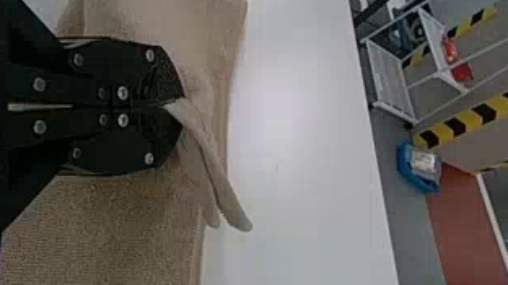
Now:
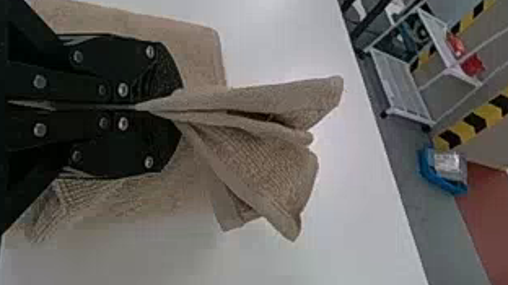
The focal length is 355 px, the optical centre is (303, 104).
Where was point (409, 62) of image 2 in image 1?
[402, 59]
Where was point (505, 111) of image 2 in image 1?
[486, 120]
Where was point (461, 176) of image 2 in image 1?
[434, 176]
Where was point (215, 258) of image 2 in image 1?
[218, 231]
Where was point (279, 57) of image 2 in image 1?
[289, 49]
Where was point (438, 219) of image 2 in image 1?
[406, 213]
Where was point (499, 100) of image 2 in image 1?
[481, 108]
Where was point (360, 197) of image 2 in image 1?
[347, 191]
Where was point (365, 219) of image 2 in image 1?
[349, 211]
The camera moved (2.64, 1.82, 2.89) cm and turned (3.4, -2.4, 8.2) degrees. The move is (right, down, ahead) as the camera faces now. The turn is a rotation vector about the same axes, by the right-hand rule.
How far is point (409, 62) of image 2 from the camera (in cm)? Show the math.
Same point in image 1: (402, 59)
Lens distortion: small
Corrected for the turn = (402, 59) rotated by (-3.4, 2.4, -8.2) degrees = (411, 65)
Parallax in y = 65 - 62 = 3 px, too small to triangulate
Estimated depth ≈ 273.2 cm
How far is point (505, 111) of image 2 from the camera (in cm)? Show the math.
Same point in image 1: (486, 120)
Lens distortion: small
Corrected for the turn = (486, 120) rotated by (-3.4, 2.4, -8.2) degrees = (508, 114)
Parallax in x = 508 - 505 = 3 px, too small to triangulate
Estimated depth ≈ 201.7 cm
